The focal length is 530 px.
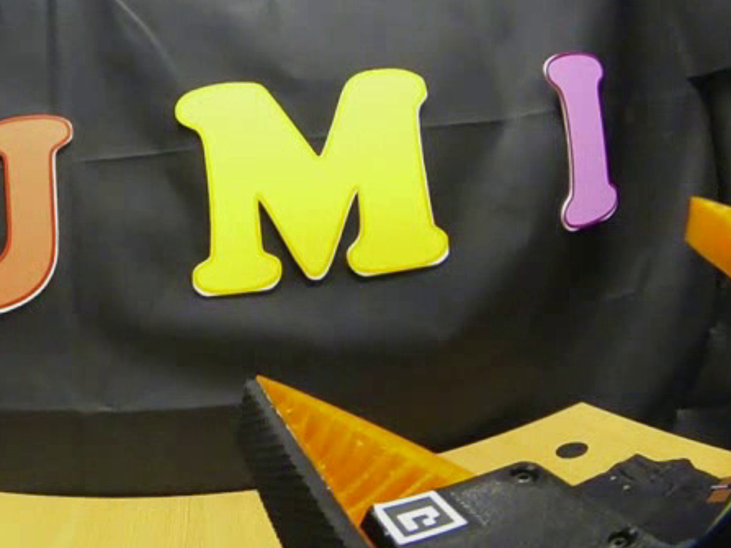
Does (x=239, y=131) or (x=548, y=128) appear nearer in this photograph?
(x=239, y=131)

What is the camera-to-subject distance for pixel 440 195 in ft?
2.063

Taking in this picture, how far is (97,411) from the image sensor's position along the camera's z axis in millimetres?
520

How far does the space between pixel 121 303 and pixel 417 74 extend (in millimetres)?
460

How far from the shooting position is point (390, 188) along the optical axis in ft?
1.979

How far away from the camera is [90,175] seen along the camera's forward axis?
497mm

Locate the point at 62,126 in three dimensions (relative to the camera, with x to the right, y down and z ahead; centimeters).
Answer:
(-32.7, -18.3, 48.1)

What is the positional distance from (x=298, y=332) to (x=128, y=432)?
23.4cm

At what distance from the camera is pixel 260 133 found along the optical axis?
21.60 inches

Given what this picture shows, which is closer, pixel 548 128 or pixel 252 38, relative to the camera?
pixel 252 38

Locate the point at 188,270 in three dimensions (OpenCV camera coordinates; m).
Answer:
(-0.188, -0.003, 0.539)

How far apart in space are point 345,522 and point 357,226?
520mm

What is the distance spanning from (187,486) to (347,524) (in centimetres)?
60.4

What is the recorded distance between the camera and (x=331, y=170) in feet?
1.897

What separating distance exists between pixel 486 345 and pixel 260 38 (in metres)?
0.521

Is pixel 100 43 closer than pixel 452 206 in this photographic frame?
Yes

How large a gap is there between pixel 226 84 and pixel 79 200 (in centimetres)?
22.4

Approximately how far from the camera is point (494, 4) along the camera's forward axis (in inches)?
24.75

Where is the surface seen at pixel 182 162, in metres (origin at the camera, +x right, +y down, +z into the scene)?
(-0.196, -0.137, 0.527)

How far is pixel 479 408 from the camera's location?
716 millimetres

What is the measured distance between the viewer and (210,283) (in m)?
0.547
